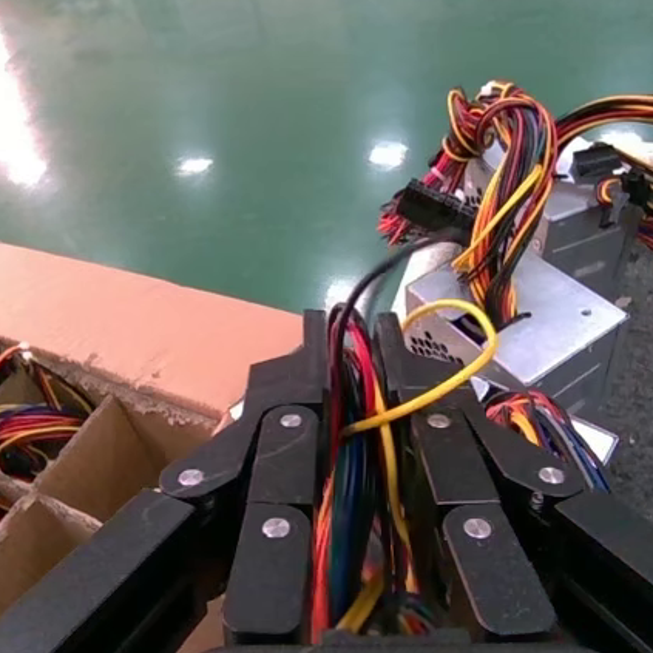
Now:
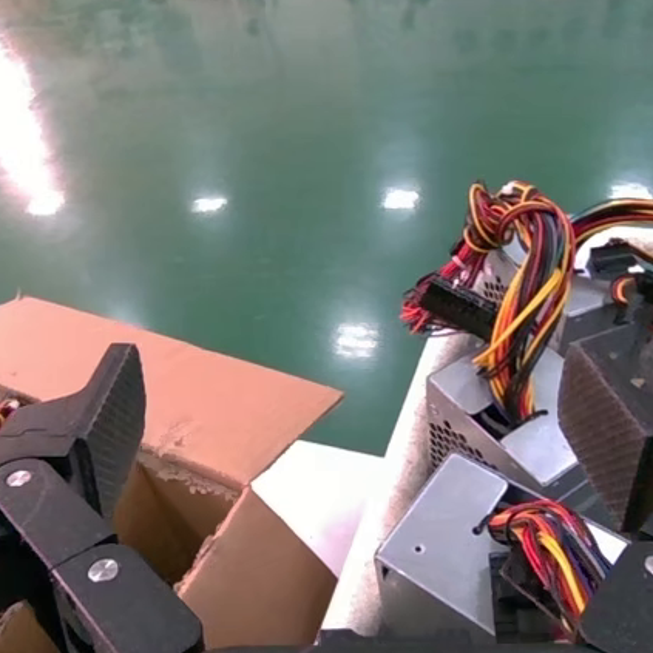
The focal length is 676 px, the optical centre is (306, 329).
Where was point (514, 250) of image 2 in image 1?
[494, 155]
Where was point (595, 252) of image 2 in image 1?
[578, 156]
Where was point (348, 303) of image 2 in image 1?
[336, 256]
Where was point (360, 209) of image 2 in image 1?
[345, 161]
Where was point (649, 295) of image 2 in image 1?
[635, 195]
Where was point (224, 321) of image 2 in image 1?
[211, 280]
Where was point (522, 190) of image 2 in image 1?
[501, 89]
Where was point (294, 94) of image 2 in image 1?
[275, 48]
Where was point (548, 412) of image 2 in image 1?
[532, 315]
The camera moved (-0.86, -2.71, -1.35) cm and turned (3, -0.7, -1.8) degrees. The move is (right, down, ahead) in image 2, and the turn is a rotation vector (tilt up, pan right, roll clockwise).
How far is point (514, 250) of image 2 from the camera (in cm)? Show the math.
Match in image 1: (494, 155)
Lens distortion: small
Corrected for the turn = (494, 155) rotated by (-3, 0.7, 1.8) degrees = (505, 198)
Parallax in y = 198 − 250 = -52 px
Pixels from centre = 198 − 329 = -131 px
Depth = (focal length × move down − pixels from centre × move ahead) ÷ parallax = (676 × (-2.71) − (-131) × (-1.35)) ÷ (-52) = (-1831.96 − 176.85) ÷ (-52) = -2008.81 ÷ (-52) = 38.6 cm
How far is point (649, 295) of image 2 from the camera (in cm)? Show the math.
Match in image 1: (635, 195)
Lens distortion: small
Corrected for the turn = (635, 195) rotated by (-3, 0.7, 1.8) degrees = (646, 241)
Parallax in y = 241 − 295 = -54 px
Pixels from centre = 241 − 329 = -88 px
Depth = (focal length × move down − pixels from centre × move ahead) ÷ parallax = (676 × (-2.71) − (-88) × (-1.35)) ÷ (-54) = (-1831.96 − 118.8) ÷ (-54) = -1950.76 ÷ (-54) = 36.1 cm
